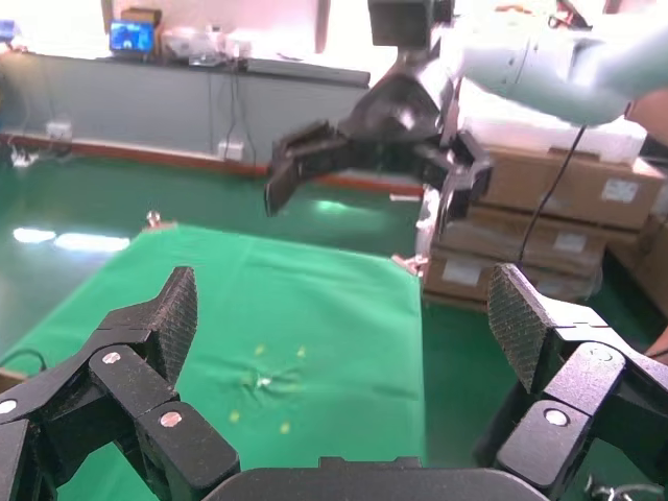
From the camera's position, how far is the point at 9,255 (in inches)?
80.86

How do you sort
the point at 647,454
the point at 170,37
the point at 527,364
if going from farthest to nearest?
the point at 170,37
the point at 527,364
the point at 647,454

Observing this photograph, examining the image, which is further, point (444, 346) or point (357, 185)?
point (357, 185)

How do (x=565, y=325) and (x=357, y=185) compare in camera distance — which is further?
(x=357, y=185)

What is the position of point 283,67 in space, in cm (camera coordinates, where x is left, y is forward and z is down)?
(30.6, 271.9, -109.8)

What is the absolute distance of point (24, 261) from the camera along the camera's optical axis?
79.51 inches

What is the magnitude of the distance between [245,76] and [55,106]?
4.440ft

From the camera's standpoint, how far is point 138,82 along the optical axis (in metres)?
2.845

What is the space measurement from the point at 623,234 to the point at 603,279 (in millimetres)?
602

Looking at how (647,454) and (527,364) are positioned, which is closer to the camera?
(647,454)

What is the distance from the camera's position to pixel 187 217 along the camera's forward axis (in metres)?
2.498

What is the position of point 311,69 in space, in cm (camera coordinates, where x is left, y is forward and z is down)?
(13.6, 270.7, -107.8)

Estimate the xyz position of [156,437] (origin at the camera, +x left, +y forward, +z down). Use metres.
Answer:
(0.032, 0.079, 0.034)

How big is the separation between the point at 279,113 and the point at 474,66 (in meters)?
2.460

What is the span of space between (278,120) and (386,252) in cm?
117.5

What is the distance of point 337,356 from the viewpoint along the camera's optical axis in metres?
0.659

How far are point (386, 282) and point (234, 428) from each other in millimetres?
391

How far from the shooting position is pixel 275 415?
560 millimetres

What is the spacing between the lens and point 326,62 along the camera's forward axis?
275.3 centimetres

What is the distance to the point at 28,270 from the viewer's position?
196.0cm

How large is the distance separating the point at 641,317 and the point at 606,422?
2.313 meters

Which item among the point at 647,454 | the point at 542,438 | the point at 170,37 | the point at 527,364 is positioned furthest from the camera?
the point at 170,37

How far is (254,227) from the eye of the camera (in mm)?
2458
